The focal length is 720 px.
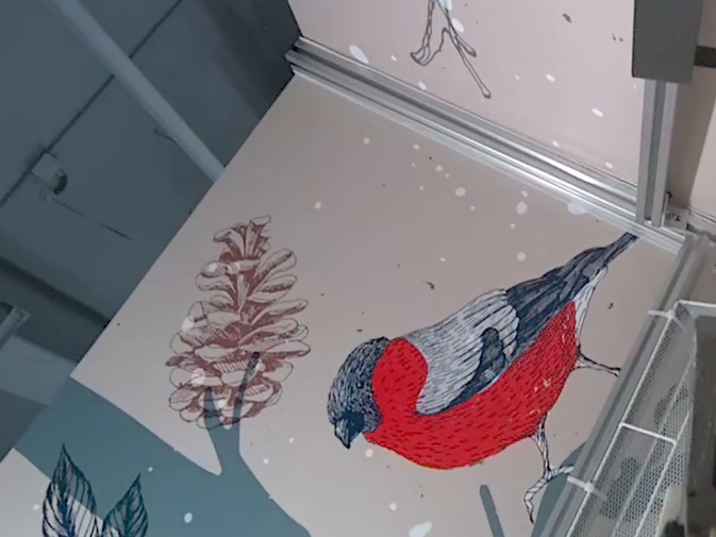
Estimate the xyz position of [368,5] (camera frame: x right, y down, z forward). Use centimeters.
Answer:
(2.0, -28.7, 87.5)

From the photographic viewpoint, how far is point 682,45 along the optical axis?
35.7cm

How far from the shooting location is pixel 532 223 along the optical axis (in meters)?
0.863

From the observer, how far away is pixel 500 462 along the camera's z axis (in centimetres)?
77.5

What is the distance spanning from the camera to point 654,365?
704mm

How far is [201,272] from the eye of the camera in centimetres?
98.5

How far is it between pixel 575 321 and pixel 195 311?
455 millimetres

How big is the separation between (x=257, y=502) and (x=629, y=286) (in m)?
0.462

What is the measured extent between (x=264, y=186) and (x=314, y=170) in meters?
0.065

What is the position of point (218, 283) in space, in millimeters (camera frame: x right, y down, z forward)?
(-150, 16, 972)

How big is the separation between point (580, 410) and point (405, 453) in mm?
196

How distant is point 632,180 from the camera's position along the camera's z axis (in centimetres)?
78.6

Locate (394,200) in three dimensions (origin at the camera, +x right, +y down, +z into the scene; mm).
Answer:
(53, -81, 939)

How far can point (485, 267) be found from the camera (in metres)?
0.864

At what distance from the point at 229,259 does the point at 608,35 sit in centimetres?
54.2

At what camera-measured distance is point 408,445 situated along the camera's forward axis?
2.681 ft

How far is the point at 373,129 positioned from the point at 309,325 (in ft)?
0.842

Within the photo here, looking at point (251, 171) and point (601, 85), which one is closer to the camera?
point (601, 85)

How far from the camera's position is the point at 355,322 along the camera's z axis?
0.893m
